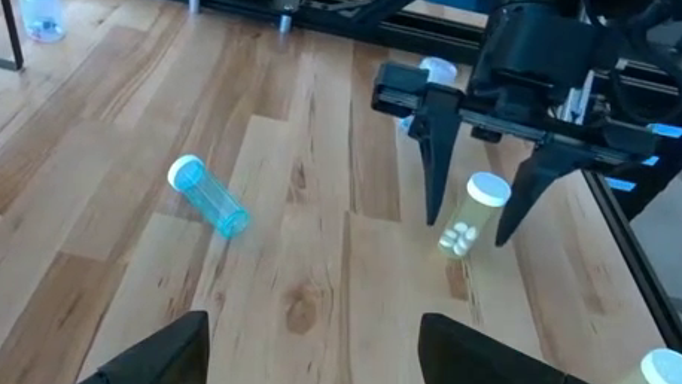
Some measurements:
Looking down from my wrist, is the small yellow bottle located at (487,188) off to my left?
no
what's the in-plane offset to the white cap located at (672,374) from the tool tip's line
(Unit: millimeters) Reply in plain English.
Roughly 179 millimetres right and 79 millimetres down.
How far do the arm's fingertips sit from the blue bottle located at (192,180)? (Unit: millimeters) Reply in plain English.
Close to 246 millimetres.
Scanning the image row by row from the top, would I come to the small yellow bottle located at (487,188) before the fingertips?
Yes.
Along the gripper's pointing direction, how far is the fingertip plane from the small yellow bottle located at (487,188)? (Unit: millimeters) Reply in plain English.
The small yellow bottle located at (487,188) is 209 millimetres ahead.
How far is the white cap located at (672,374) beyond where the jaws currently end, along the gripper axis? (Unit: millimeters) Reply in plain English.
Roughly 101 millimetres.
